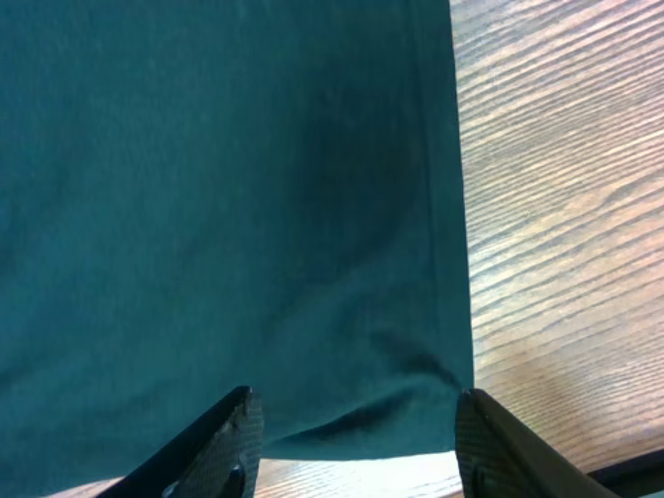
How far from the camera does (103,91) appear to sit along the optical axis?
0.653 ft

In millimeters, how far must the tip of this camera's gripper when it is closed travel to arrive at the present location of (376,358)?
165

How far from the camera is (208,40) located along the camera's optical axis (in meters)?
0.190

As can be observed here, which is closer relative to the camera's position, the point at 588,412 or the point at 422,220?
the point at 422,220

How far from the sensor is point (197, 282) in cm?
23.8

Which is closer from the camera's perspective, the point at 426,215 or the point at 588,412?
the point at 426,215

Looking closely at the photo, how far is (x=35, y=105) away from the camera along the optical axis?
0.663ft

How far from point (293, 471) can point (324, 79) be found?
24.4cm

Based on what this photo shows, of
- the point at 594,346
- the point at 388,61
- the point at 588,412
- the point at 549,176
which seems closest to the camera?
the point at 388,61

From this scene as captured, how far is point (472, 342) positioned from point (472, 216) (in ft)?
0.254

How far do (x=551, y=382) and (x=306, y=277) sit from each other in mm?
165

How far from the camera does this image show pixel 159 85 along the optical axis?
0.649 ft

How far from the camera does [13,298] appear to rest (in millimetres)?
242

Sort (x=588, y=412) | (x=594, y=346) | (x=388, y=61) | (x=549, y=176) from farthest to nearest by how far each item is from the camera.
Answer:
1. (x=588, y=412)
2. (x=594, y=346)
3. (x=549, y=176)
4. (x=388, y=61)

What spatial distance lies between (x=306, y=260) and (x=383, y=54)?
10.5 centimetres

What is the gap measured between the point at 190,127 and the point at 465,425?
0.173 meters

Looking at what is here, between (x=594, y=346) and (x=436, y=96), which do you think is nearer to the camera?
(x=436, y=96)

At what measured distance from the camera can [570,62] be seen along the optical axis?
7.58 inches

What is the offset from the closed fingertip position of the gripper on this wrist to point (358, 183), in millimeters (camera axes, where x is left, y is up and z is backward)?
(-8, 66, -121)

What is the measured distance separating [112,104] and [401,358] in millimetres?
194

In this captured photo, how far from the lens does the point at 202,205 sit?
220mm

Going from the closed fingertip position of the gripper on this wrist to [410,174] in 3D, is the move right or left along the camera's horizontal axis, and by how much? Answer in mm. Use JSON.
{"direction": "right", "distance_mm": 33}

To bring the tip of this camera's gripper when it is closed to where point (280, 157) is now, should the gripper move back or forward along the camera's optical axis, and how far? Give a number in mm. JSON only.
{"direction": "forward", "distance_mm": 116}

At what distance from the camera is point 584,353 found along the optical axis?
0.259m

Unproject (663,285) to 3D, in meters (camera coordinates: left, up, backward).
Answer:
(-0.186, -0.021, -0.240)

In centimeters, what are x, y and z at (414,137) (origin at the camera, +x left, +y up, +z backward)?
(-3.8, 5.2, -20.6)

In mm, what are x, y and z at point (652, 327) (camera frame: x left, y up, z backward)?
(-188, -46, -251)
